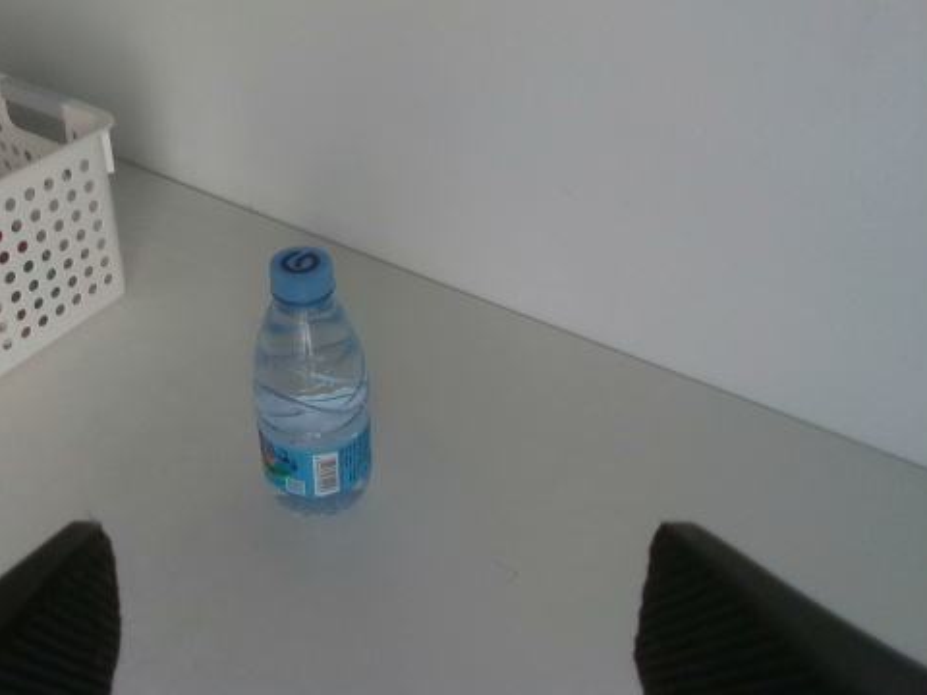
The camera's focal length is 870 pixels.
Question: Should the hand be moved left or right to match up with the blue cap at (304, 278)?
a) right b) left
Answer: b

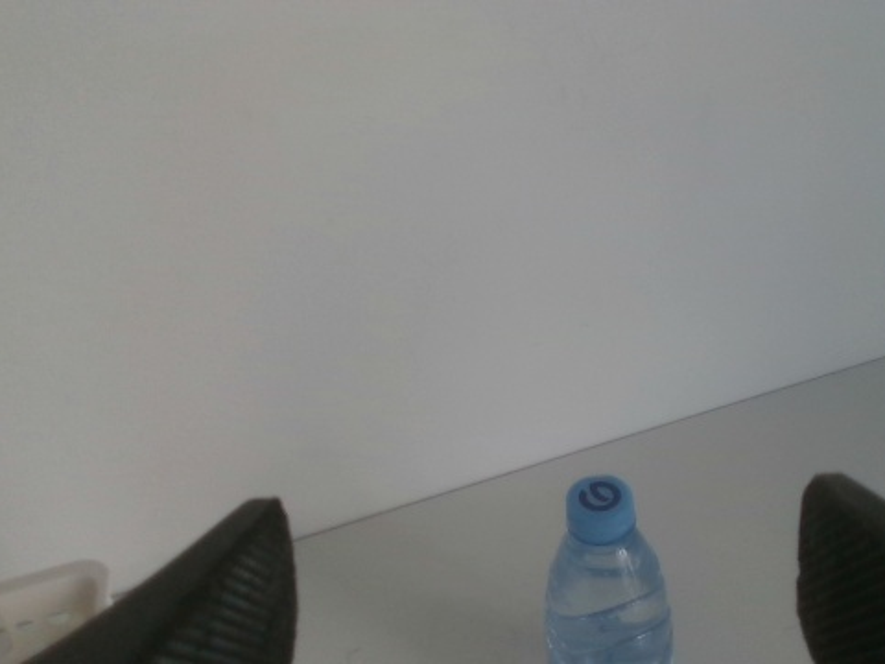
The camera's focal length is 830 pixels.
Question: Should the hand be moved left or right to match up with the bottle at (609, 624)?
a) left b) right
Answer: b

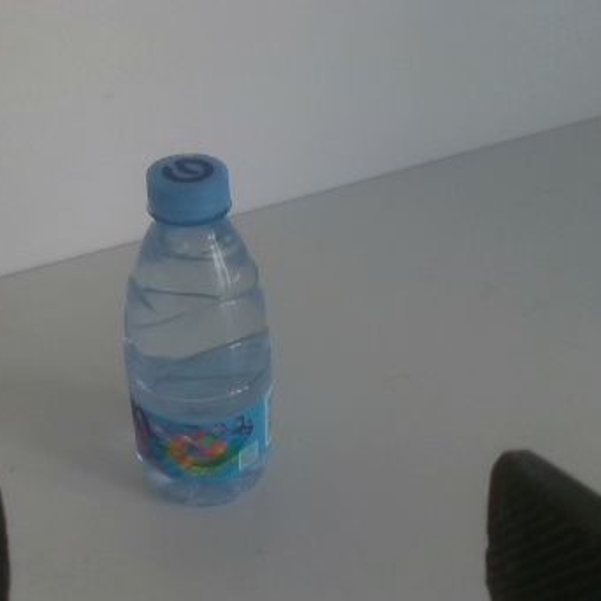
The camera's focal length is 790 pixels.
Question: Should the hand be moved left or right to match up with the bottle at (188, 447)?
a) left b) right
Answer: a

